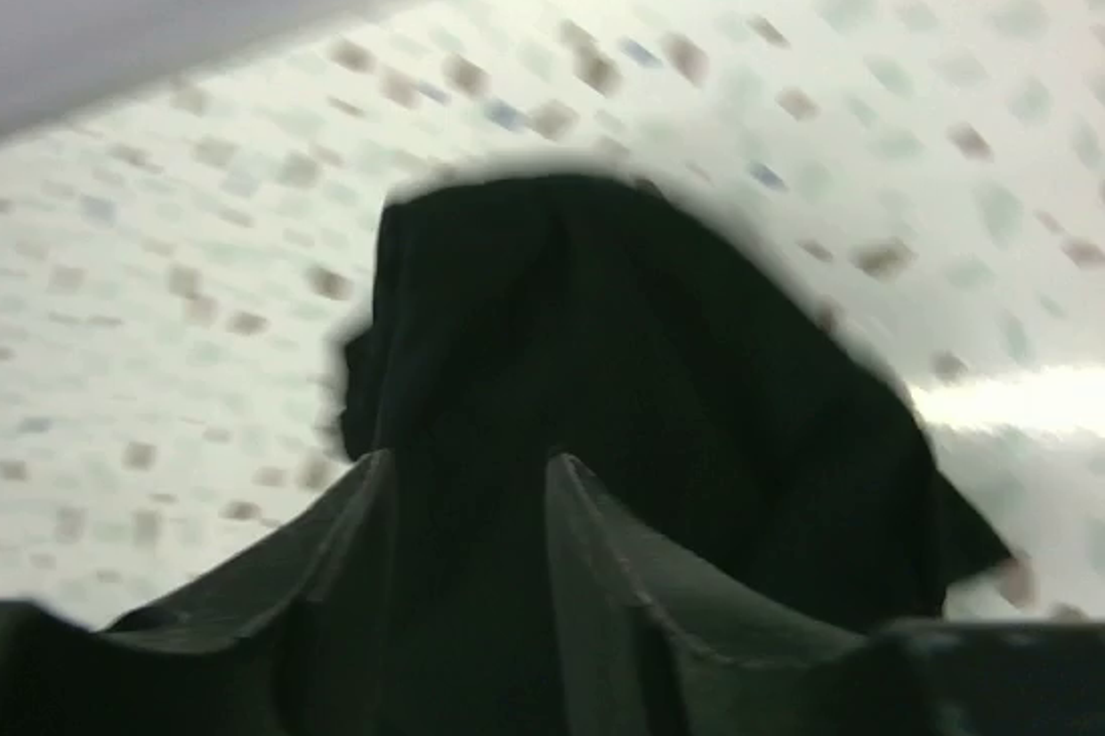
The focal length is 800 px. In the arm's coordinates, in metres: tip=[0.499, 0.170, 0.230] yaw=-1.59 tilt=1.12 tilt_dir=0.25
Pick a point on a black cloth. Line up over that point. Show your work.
Black cloth: pixel (555, 313)
Going straight down, the gripper lands at: (698, 494)
Error right in the picture ≈ -0.055 m
Error up in the picture ≈ 0.076 m
Picture right, in the arm's axes = (cos(yaw), sin(yaw)) = (cos(-1.59), sin(-1.59)) = (-0.019, -1.000)
Picture up, in the arm's axes = (-sin(yaw), cos(yaw)) = (1.000, -0.019)
Move = error right * picture right + error up * picture up = -0.055 * (-0.019, -1.000) + 0.076 * (1.000, -0.019) = (0.077, 0.054) m
Goal = tip + move = (0.499, 0.170) + (0.077, 0.054) = (0.576, 0.224) m
Distance to move = sqrt(0.077^2 + 0.054^2) = 0.094 m
Lined up before moving (within 0.02 m)? 0.094 >= 0.02, so no
